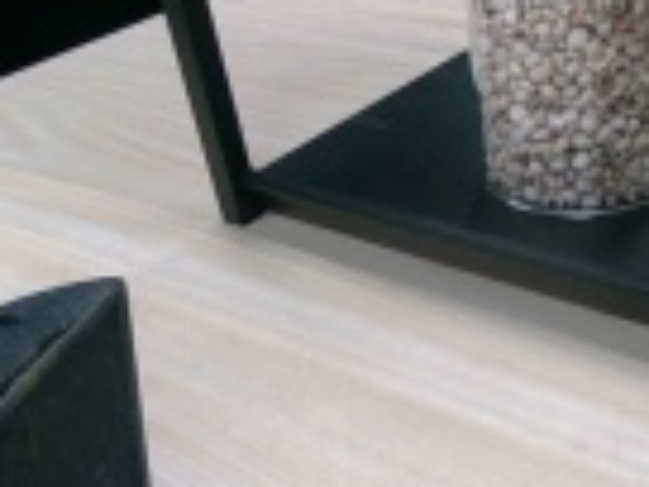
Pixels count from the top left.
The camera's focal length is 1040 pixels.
In this image, which is closer: the spot at (283, 26) or the spot at (312, 312)?
(A) the spot at (312, 312)
(B) the spot at (283, 26)
(A)
distance from camera to the spot at (584, 317)?
(A) 6.7 inches
(B) 11.5 inches
(C) 3.9 inches
(B)
What distance is the spot at (226, 365) from the camera at?
(A) 20.1 inches
(B) 11.8 inches
(C) 7.0 inches
(D) 4.1 inches
(B)
Estimate the distance from the camera to the spot at (183, 451).
(A) 10.7 inches
(B) 3.7 inches
(C) 6.3 inches
(D) 2.2 inches
(A)
